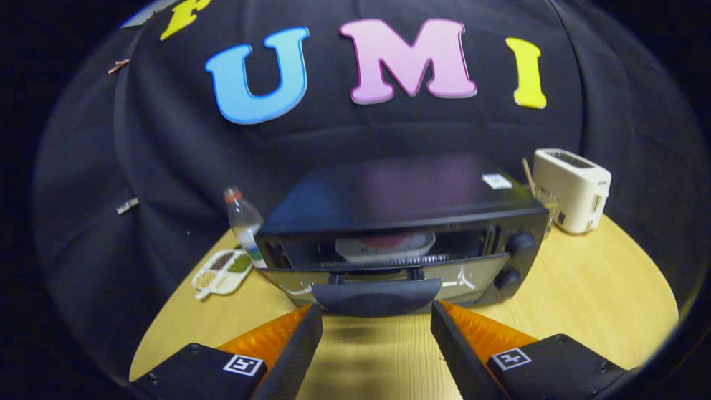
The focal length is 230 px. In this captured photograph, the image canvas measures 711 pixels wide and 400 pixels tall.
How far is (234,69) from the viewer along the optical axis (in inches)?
21.93

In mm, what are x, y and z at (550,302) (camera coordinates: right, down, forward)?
(279, 166, 218)

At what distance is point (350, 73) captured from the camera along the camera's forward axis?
583 millimetres

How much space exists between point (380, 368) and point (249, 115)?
2.514 ft

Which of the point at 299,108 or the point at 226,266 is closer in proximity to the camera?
the point at 226,266

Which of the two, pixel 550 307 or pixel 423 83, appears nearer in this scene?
pixel 550 307

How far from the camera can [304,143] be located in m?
0.676

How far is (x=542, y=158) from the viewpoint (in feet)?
1.418

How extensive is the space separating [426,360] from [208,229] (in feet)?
2.861

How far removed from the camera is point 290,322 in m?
0.116

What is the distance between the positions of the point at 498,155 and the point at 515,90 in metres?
0.277

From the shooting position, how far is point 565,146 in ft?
2.075

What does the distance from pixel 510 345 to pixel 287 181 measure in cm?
73.4

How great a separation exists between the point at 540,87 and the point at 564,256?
700 millimetres

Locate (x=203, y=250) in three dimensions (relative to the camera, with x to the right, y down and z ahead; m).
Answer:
(-0.625, 0.221, 0.790)

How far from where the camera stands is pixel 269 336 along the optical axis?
3.86 inches

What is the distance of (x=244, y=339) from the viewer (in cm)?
9.0

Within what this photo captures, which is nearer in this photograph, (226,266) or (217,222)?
(226,266)

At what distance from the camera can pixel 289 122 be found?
2.132 feet

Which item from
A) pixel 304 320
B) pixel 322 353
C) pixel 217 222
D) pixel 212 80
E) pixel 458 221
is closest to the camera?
pixel 304 320

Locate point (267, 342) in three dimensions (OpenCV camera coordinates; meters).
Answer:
(-0.047, 0.081, 0.092)

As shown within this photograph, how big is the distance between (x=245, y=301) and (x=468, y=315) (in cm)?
39.0

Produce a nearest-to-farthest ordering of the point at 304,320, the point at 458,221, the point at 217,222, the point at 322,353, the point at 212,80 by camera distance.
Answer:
1. the point at 304,320
2. the point at 458,221
3. the point at 322,353
4. the point at 212,80
5. the point at 217,222
